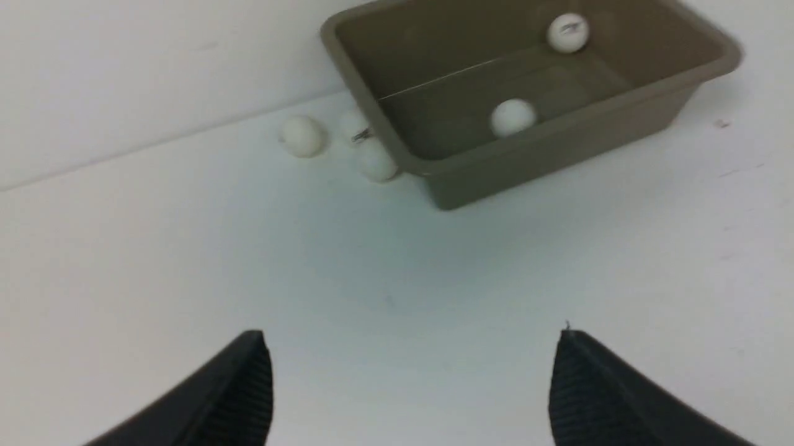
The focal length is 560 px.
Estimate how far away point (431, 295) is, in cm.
44.4
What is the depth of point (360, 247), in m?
0.478
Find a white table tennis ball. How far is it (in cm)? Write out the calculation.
Pixel: (569, 30)
Opposite edges: (548, 33), (589, 33)
Size in the image = 589 - 548 = 41 px
Real size: about 4.3 cm
Depth = focal length * real size / size in the image = 560 * 4.3 / 41 = 58.7 cm
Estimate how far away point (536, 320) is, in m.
0.431
